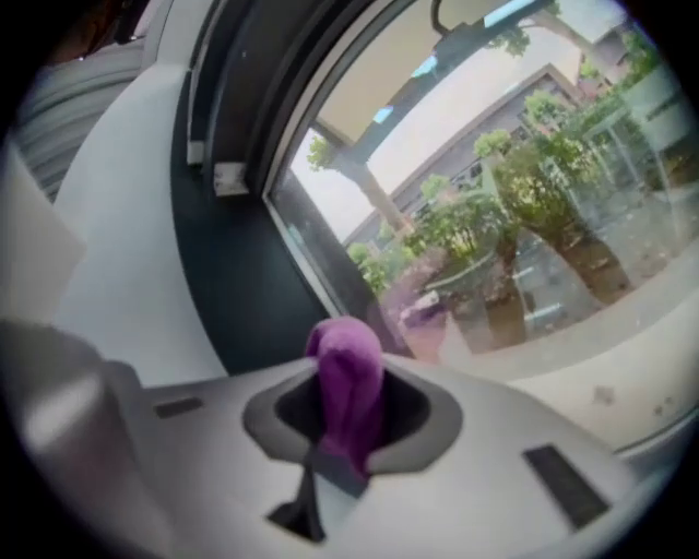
Question: Tell me if the bunched purple cloth located at <350, 377> is beyond 0.05 metres from the camera. Write 1 for yes and 0 for no.
Answer: 1

Question: dist the point at <213, 247> to the bunched purple cloth located at <350, 377> in m?
Answer: 0.179 metres.

Question: Which one is more distant from the lens: the point at <251, 224> or the point at <213, 247>?
Answer: The point at <251, 224>.

